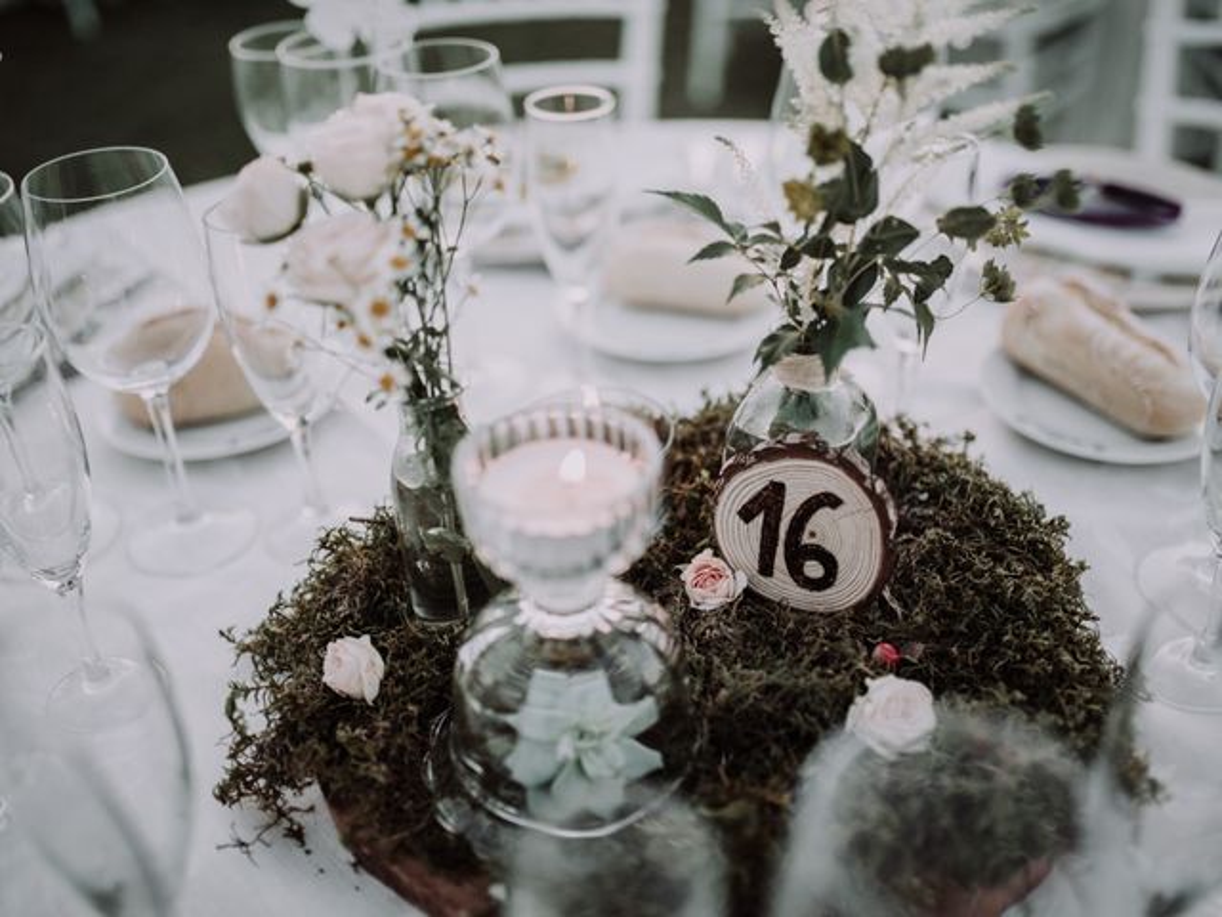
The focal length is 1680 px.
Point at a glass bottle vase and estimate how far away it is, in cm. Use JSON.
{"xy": [434, 516], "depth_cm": 80.0}
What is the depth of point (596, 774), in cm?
70.7
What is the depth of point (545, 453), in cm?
69.4
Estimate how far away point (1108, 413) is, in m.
0.954
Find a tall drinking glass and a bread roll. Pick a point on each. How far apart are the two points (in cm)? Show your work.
Tall drinking glass: pixel (132, 319), depth: about 87.6 cm
Bread roll: pixel (1102, 358), depth: about 94.1 cm
Difference across the image: about 52.4 cm
Depth difference = 94.1 - 87.6 = 6.5 cm
Straight-line distance = sqrt(difference across the image^2 + depth difference^2) = sqrt(52.4^2 + 6.5^2) = 52.8 cm
